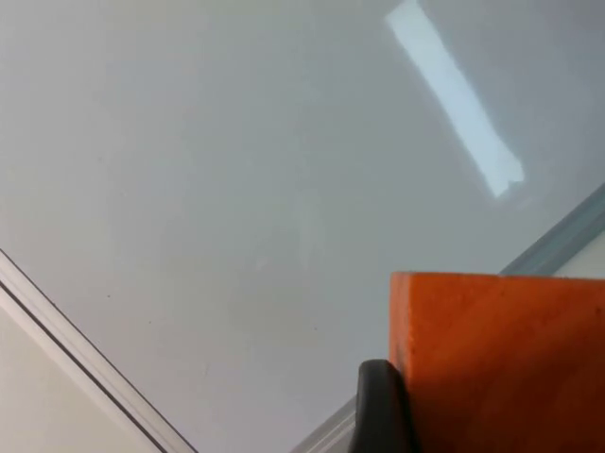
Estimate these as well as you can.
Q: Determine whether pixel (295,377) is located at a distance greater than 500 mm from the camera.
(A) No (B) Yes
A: A
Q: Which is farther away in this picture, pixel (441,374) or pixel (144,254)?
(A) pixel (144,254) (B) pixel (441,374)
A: A
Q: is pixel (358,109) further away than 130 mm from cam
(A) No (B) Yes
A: B
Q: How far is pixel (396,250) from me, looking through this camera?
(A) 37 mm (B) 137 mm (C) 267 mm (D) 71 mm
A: C
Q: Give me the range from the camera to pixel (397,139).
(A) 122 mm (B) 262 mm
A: B
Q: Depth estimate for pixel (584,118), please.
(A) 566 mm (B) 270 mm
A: B
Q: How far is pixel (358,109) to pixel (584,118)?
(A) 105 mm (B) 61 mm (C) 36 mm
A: A
